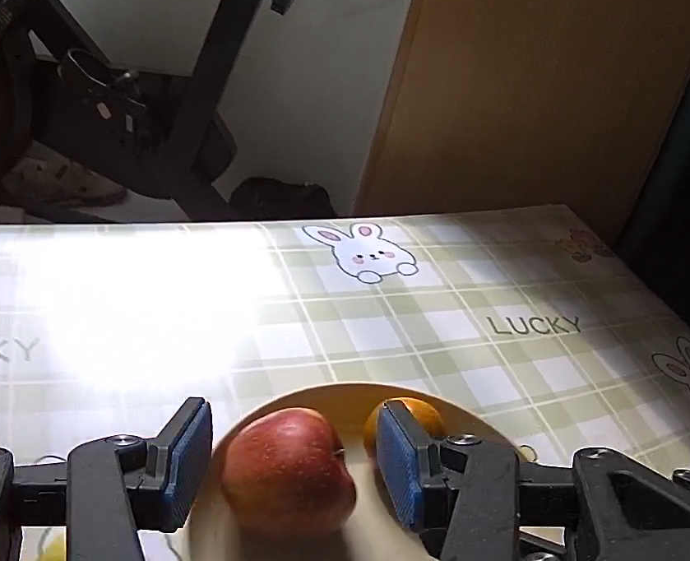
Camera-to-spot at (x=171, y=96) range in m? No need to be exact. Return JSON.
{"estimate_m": 0.99}

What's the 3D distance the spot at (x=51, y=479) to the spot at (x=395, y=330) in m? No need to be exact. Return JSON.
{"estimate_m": 0.36}

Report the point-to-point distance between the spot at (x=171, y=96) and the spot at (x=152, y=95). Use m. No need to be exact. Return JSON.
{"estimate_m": 0.04}

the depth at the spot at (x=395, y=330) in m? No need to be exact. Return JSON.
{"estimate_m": 0.44}

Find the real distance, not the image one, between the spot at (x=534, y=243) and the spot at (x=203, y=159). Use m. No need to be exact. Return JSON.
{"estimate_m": 0.69}

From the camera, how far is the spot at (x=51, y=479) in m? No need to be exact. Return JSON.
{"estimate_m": 0.09}

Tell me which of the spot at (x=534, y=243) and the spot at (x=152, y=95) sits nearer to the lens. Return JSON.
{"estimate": "spot at (x=534, y=243)"}

